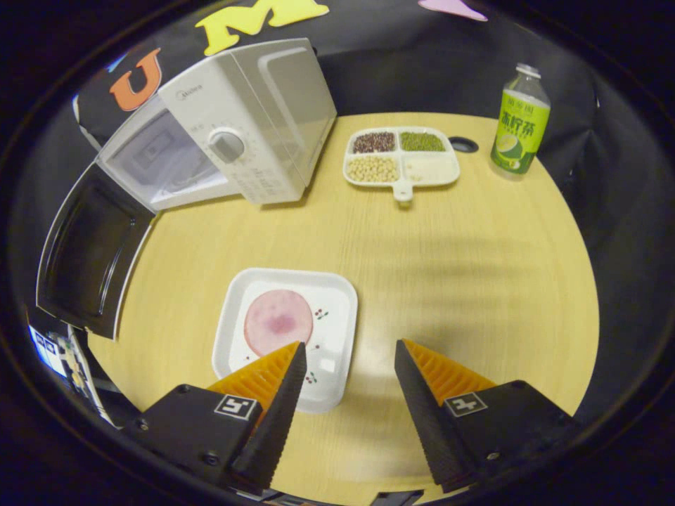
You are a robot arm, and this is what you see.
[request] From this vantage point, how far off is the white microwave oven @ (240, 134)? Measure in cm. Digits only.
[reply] 17.4
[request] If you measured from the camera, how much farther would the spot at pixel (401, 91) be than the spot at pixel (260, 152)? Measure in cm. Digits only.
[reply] 19.1
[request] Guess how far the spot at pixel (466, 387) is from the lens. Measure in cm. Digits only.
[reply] 7.7
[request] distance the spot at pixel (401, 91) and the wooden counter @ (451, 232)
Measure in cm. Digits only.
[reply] 45.4
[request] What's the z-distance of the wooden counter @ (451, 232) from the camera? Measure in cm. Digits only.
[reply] 22.9
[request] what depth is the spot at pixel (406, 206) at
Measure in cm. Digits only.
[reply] 25.9
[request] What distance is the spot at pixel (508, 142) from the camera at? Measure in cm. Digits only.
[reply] 19.1
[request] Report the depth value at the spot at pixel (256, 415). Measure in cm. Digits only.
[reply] 6.1
